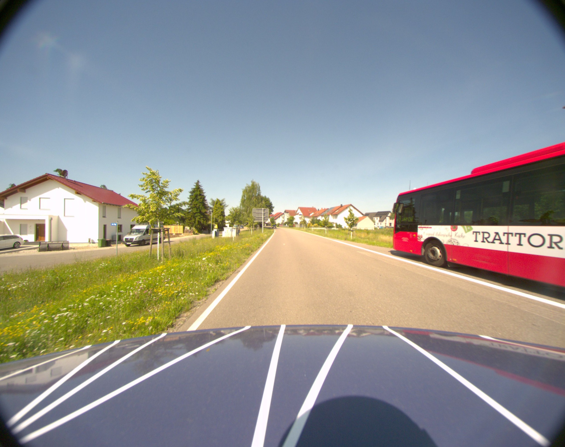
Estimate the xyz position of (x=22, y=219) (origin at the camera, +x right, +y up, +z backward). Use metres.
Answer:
(-29.11, 0.74, -22.17)

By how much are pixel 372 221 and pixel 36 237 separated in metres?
84.6

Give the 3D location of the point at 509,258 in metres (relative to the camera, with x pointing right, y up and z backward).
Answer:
(5.28, -0.77, -4.63)

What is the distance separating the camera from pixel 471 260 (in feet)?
18.3

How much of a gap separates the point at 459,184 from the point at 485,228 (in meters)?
1.70

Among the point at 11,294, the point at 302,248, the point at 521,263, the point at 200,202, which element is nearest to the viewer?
the point at 521,263

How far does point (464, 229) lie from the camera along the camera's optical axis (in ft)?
19.4

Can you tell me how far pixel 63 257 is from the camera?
15.8m

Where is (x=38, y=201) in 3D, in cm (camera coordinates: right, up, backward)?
(-2902, 283, -2347)

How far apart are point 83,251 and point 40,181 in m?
11.6

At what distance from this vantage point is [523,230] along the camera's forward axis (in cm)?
442

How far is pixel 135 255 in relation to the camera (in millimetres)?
13044

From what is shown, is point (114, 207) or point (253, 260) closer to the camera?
point (253, 260)

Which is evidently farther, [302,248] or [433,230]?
[302,248]

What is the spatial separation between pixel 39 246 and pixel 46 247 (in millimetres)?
5835

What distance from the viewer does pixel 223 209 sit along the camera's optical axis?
69.6 metres

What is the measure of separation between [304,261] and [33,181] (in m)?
33.3

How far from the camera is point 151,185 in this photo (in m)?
8.32

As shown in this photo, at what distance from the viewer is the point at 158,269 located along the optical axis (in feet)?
23.7

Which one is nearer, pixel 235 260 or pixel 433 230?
pixel 433 230

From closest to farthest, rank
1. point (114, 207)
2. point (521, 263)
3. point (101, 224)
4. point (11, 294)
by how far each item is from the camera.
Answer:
point (521, 263)
point (11, 294)
point (101, 224)
point (114, 207)

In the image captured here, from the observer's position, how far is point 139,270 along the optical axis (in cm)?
654

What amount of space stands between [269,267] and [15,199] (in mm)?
34426
